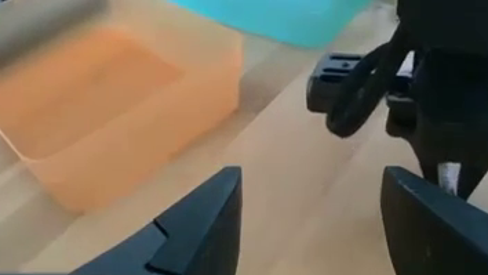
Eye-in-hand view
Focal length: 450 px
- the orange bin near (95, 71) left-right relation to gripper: left
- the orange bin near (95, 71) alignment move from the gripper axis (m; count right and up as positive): [-0.194, -0.058]
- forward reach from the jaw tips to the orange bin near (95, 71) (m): 0.358
